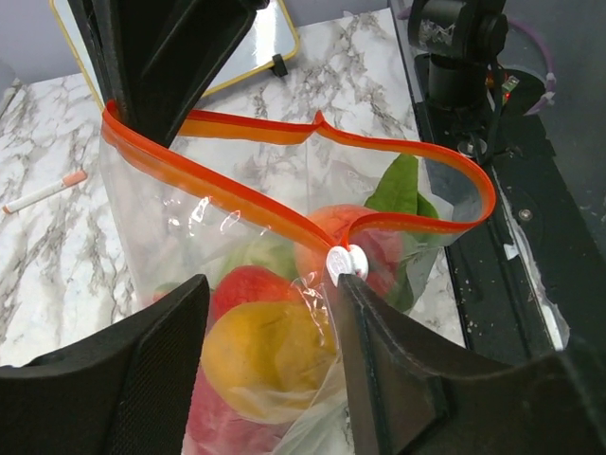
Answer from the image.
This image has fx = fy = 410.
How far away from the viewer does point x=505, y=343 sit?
33.5 cm

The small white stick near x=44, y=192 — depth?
56.8 cm

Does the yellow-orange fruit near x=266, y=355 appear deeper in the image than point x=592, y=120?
nope

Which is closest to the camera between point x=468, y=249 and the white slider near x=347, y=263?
the white slider near x=347, y=263

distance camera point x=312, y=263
16.8 cm

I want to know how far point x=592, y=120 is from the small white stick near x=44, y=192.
69.2 cm

